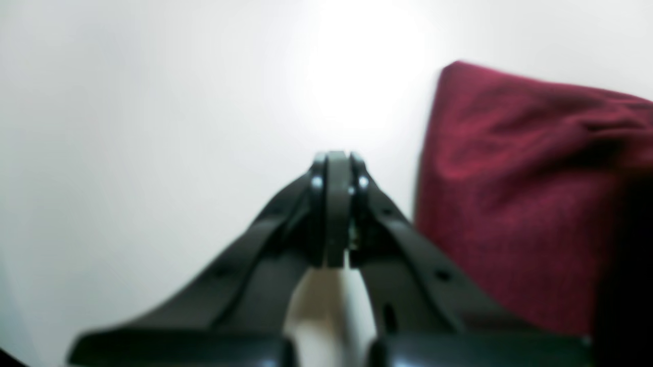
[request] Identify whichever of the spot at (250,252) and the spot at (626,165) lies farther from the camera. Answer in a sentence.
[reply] It's the spot at (626,165).
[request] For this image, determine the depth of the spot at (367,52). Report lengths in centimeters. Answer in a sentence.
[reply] The depth is 15.2 cm.
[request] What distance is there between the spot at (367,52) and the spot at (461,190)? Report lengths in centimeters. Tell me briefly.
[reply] Straight line: 8.9 cm.
